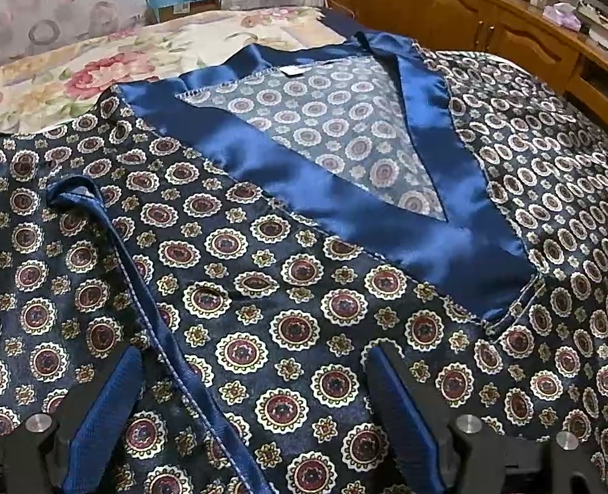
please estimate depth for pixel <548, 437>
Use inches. About 4.1 in.
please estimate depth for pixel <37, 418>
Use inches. About 2.5 in.
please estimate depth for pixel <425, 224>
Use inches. About 6.3 in.
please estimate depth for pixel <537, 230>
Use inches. About 6.7 in.
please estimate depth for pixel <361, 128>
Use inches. About 8.0 in.
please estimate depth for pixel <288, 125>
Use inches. About 7.9 in.
